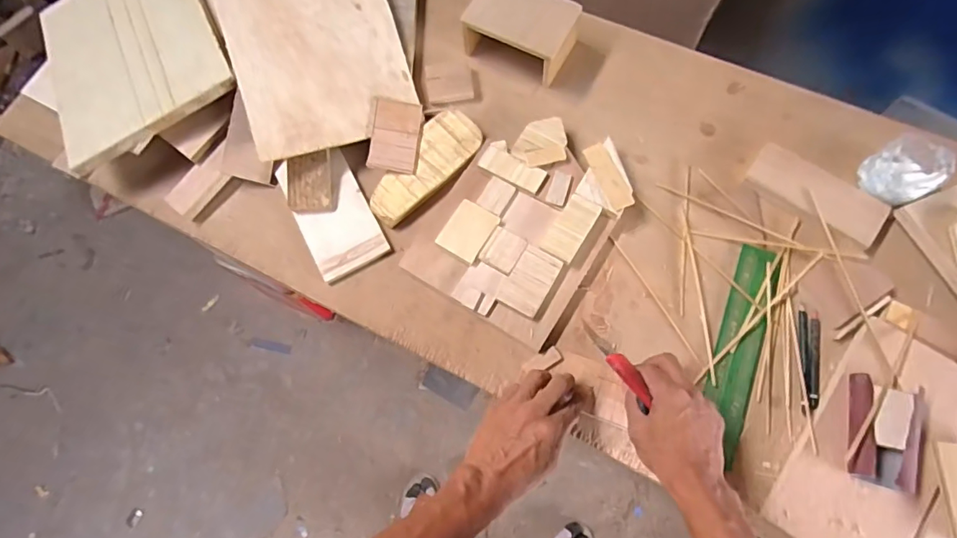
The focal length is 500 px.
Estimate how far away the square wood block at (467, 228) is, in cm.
58.3
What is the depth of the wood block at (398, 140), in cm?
62.7
